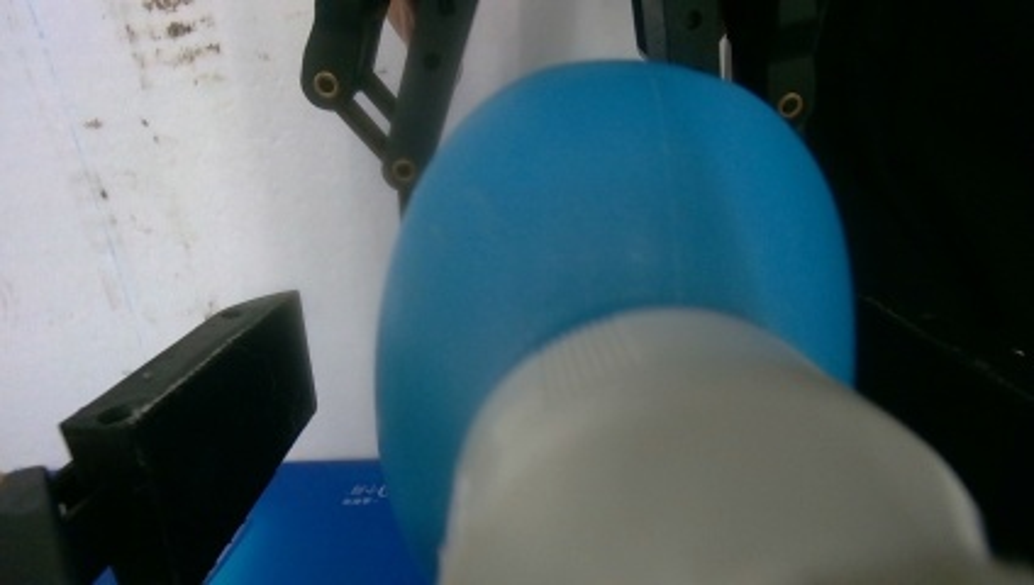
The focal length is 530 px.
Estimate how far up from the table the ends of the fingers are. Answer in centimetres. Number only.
14.9
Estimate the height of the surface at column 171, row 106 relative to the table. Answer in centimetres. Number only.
0.0
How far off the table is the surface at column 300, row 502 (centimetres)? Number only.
3.3
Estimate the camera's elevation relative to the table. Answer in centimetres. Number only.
25.4
